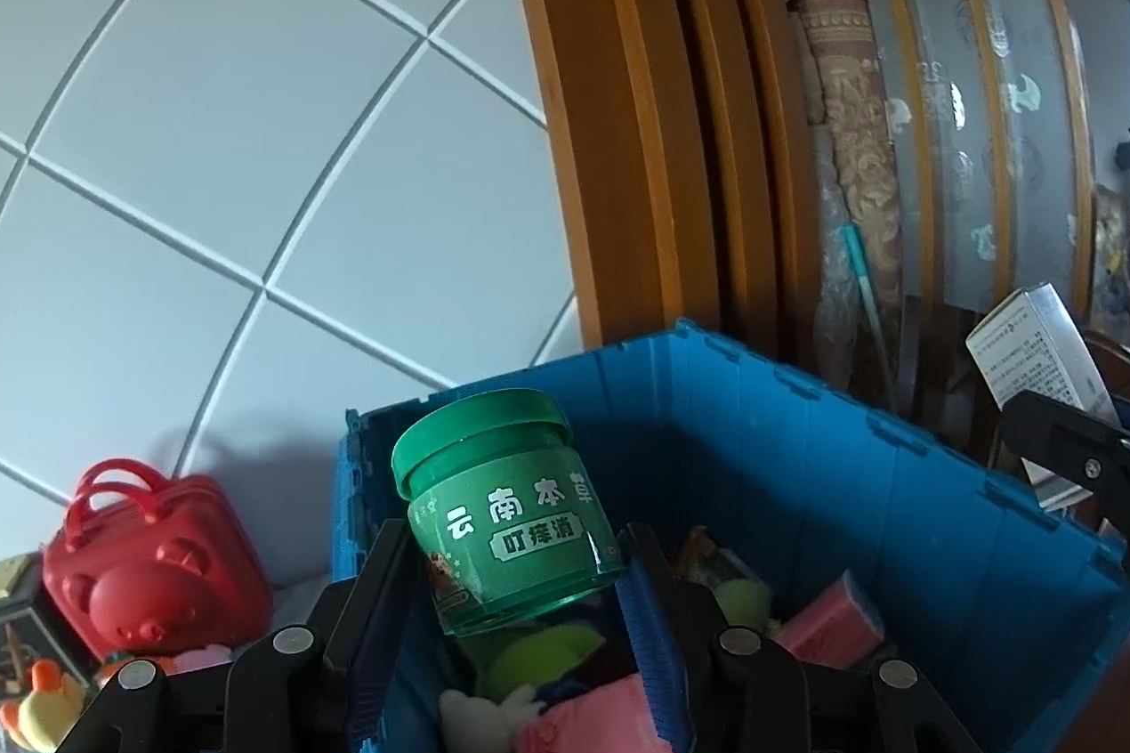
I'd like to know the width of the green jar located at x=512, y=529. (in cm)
3.6 centimetres
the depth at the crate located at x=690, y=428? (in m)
0.624 metres
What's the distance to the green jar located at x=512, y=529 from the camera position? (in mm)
97 millimetres
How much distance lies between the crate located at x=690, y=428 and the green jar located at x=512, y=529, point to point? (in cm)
56.4 centimetres
